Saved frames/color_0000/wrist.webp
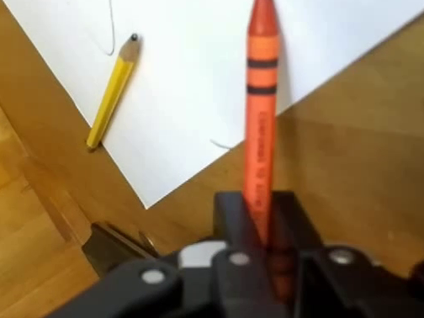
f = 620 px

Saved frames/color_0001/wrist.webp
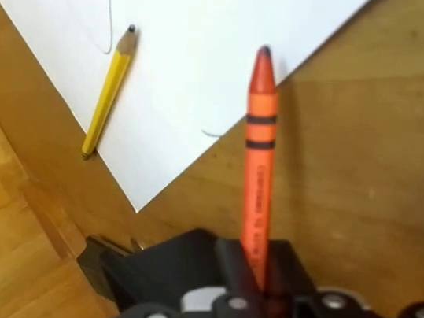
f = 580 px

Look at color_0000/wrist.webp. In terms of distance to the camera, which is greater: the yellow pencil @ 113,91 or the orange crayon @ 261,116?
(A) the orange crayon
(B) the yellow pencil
(B) the yellow pencil
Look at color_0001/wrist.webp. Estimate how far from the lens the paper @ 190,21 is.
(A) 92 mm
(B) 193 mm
(B) 193 mm
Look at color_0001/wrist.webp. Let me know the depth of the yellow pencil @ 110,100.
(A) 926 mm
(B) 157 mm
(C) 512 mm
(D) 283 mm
(D) 283 mm
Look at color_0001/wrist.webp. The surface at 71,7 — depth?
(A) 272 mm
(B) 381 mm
(A) 272 mm
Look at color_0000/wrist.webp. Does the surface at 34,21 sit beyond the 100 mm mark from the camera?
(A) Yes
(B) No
(A) Yes
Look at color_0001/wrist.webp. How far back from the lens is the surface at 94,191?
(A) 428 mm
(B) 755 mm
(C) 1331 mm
(A) 428 mm
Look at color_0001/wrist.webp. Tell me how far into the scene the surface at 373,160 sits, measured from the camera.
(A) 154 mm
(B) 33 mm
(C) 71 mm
(A) 154 mm
